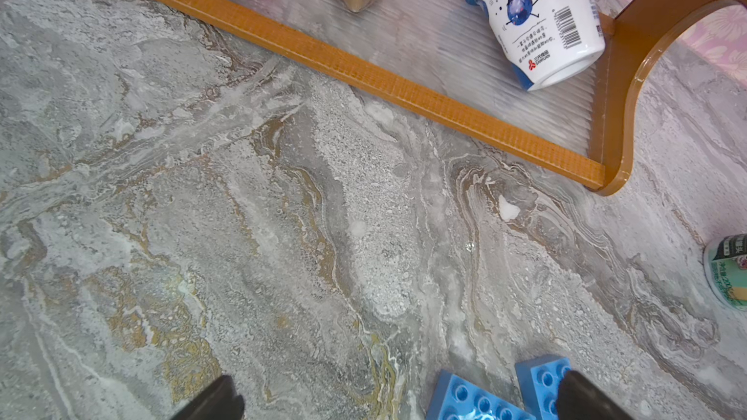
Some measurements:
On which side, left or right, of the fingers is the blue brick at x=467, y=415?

Right

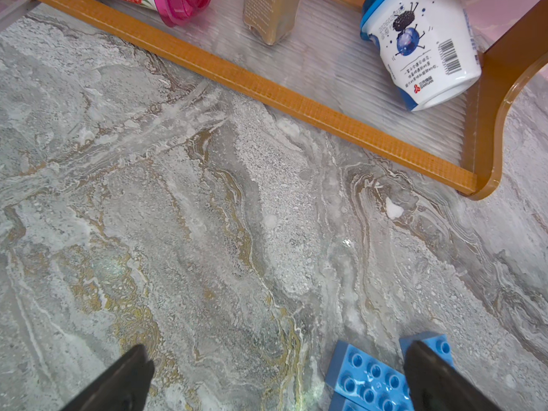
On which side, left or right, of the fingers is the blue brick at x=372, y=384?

Right

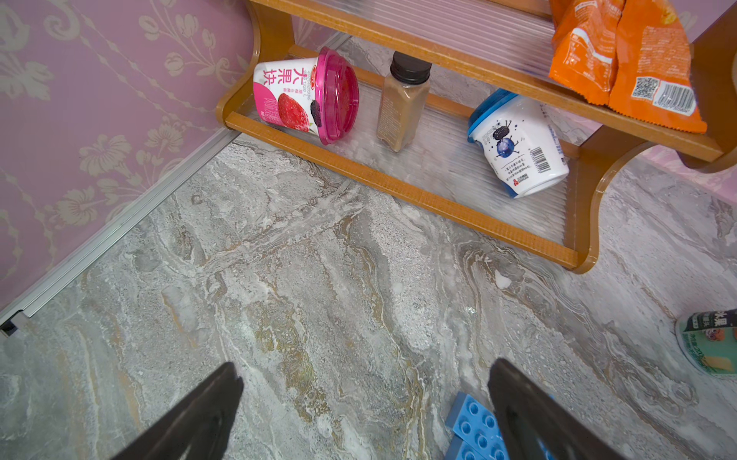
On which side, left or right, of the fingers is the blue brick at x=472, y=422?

Right

